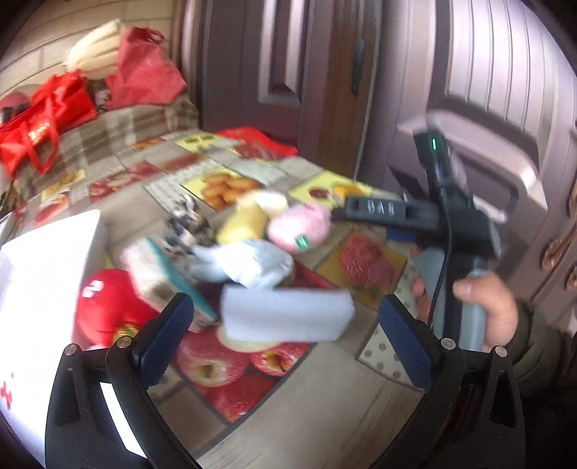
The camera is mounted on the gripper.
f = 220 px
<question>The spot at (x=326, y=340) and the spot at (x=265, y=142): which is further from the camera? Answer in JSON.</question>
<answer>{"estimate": "spot at (x=265, y=142)"}</answer>
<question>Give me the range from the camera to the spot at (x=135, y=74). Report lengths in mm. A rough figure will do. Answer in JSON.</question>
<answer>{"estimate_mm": 448}</answer>
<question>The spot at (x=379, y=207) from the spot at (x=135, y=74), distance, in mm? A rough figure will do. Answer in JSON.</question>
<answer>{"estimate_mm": 806}</answer>
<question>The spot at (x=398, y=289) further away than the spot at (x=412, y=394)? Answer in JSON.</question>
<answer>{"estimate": true}</answer>
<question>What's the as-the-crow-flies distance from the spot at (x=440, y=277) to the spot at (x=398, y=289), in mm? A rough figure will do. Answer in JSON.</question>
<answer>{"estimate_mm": 85}</answer>
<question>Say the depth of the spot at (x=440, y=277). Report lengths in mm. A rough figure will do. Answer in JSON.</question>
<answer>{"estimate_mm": 135}</answer>
